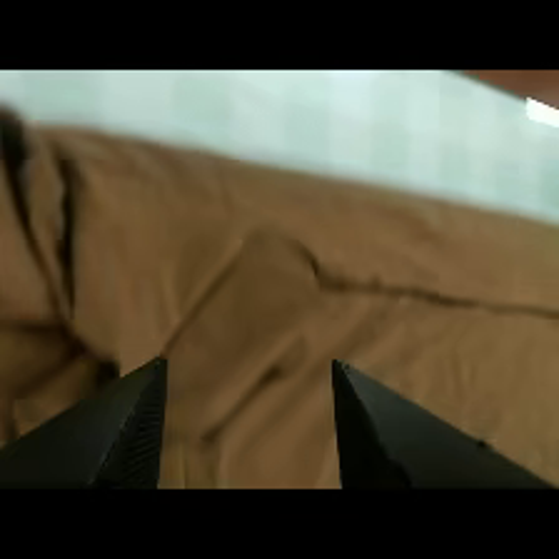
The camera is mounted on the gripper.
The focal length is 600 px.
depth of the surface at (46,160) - 28.8 centimeters
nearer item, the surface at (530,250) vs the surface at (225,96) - The surface at (225,96)
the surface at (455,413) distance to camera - 48.2 centimeters
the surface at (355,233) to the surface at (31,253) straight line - 22.2 centimeters
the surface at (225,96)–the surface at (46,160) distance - 11.7 centimeters
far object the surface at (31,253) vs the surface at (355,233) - The surface at (355,233)
